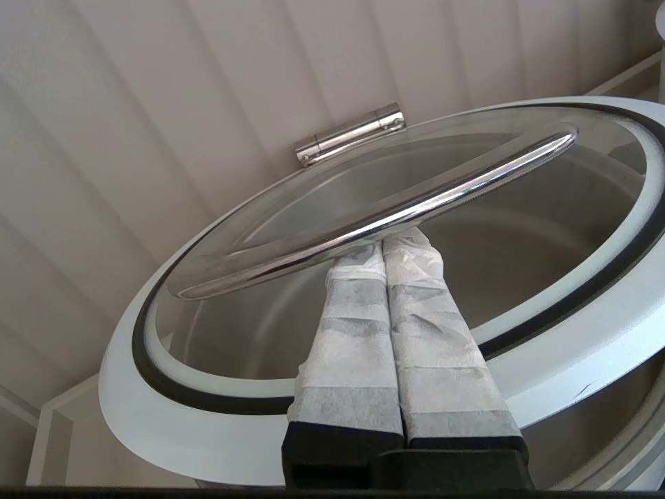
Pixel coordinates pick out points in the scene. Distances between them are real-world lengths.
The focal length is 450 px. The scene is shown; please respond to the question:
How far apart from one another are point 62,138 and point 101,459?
29.5cm

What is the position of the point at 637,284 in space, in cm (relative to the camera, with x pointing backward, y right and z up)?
(-13.2, 9.2, -1.0)

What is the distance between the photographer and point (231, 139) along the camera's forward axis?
0.444m

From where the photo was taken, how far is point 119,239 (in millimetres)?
454

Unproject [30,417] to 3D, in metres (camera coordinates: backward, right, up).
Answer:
(-0.498, -0.337, -0.187)

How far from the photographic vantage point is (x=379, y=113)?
18.56 inches

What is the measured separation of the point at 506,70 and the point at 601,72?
14.6cm

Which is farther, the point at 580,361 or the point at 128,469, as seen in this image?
the point at 128,469

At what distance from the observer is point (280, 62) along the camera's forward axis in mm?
424

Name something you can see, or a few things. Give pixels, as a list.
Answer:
- handle (453, 190)

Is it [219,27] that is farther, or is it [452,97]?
[452,97]

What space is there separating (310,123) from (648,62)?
0.423 metres

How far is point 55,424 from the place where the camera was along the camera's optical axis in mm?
458

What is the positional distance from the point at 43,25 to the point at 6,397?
380 mm

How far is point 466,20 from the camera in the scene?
46.1cm

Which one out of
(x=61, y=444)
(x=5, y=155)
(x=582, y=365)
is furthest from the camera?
(x=61, y=444)

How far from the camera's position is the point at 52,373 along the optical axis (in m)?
0.498

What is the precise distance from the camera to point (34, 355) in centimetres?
48.2
